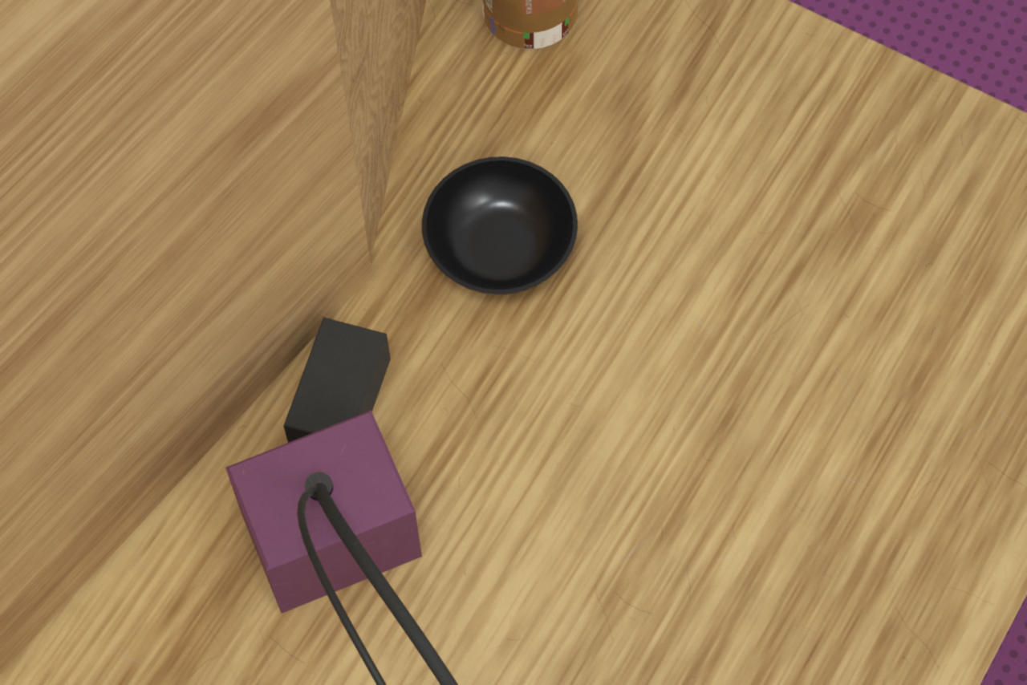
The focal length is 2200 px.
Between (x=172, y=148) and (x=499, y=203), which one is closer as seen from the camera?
(x=172, y=148)

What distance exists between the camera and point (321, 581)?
1136 millimetres

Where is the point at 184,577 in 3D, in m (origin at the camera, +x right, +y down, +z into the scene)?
(-0.201, 0.144, 1.351)

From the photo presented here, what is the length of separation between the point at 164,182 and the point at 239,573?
1.051 ft

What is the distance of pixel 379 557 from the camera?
52.11 inches

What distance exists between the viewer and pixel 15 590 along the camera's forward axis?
1.269m

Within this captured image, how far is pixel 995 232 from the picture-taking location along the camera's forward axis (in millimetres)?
1447

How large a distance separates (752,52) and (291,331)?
381 millimetres

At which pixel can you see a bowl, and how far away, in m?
[499, 225], 1.449 m

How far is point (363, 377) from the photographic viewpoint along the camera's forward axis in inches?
53.71

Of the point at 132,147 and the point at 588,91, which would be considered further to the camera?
the point at 588,91

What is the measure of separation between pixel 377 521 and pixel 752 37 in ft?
1.517

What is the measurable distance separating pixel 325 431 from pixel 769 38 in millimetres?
442

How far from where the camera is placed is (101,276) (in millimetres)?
1126

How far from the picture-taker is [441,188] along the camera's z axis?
1433 mm

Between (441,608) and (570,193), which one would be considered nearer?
(441,608)

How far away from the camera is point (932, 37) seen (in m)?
2.507

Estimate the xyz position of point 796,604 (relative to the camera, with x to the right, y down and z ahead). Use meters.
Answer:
(0.172, 0.159, 1.338)
